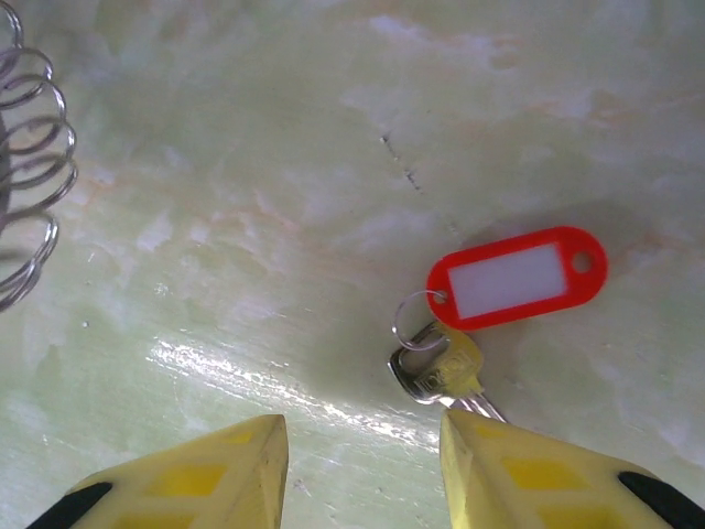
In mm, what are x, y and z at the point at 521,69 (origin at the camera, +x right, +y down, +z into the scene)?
(45, -53, 115)

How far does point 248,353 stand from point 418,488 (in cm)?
6.6

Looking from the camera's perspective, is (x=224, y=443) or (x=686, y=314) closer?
(x=224, y=443)

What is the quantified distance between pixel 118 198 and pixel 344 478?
0.112 m

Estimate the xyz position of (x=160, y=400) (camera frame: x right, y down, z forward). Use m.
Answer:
(-0.063, 0.044, 0.138)

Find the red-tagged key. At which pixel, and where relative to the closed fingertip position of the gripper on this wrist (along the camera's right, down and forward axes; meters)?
[516,278], offset (0.042, -0.033, 0.025)

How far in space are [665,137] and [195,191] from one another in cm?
13.2

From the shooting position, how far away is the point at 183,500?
0.198 feet

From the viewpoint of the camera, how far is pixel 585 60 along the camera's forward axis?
11.2 centimetres

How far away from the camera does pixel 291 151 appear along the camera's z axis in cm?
12.4

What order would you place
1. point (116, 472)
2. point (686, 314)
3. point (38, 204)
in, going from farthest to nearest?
point (38, 204) > point (686, 314) > point (116, 472)

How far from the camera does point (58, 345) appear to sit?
0.460 ft

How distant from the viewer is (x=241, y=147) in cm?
12.6

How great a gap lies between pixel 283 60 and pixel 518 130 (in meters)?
0.069

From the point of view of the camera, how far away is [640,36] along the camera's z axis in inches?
4.34

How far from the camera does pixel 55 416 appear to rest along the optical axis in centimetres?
14.3

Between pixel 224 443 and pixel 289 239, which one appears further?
pixel 289 239

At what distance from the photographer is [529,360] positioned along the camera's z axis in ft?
0.400
